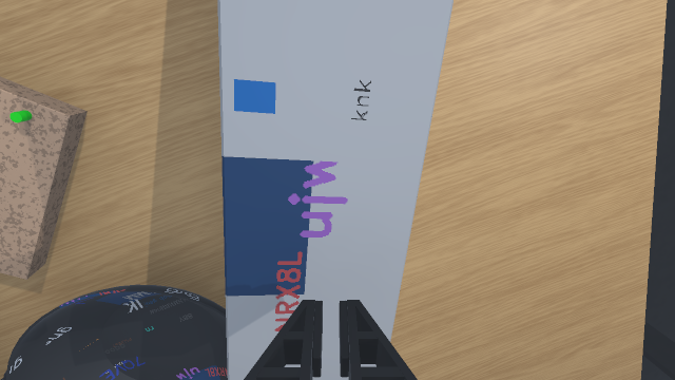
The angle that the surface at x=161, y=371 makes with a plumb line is 90°.
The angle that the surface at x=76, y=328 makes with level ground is 43°.
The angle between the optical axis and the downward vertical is 23°.
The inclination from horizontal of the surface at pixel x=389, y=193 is 0°.
